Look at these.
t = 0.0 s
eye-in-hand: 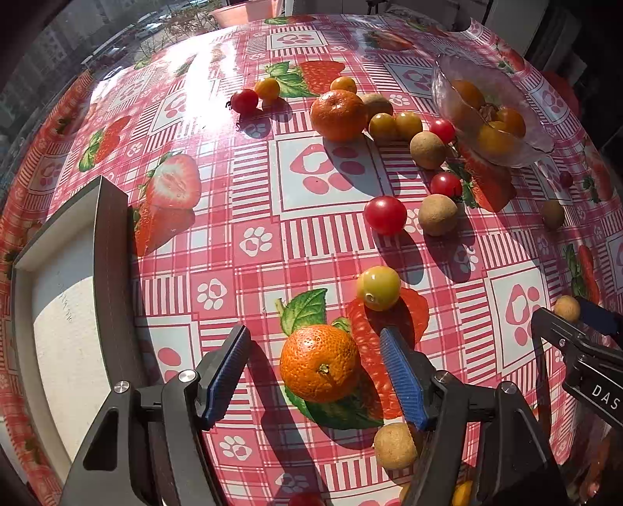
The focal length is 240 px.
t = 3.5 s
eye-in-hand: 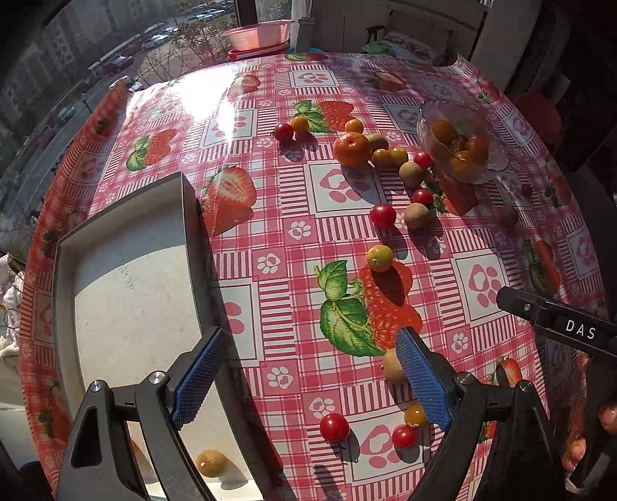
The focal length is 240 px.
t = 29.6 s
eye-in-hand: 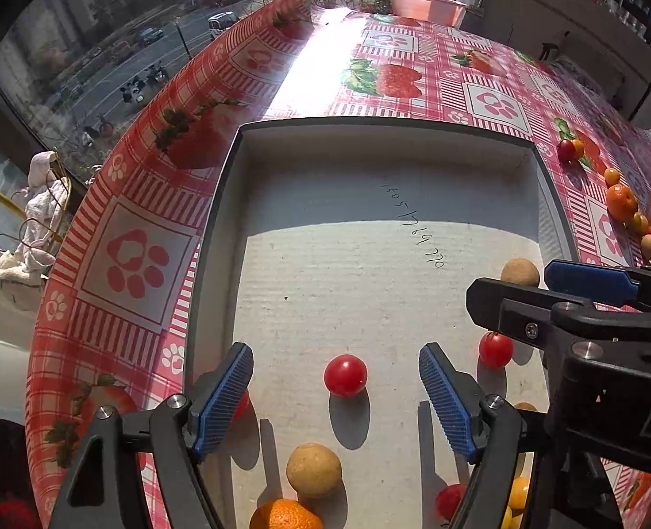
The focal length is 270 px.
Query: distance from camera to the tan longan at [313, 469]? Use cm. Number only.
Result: 9.4
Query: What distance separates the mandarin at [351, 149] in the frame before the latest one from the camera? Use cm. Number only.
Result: 20.9
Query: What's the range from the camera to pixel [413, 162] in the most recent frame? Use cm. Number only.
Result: 17.1
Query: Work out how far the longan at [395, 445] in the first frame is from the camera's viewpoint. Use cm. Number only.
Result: 8.7
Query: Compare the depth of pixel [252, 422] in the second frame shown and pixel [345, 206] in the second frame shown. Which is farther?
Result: pixel [345, 206] in the second frame shown
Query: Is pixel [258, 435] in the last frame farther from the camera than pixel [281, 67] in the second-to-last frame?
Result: No.
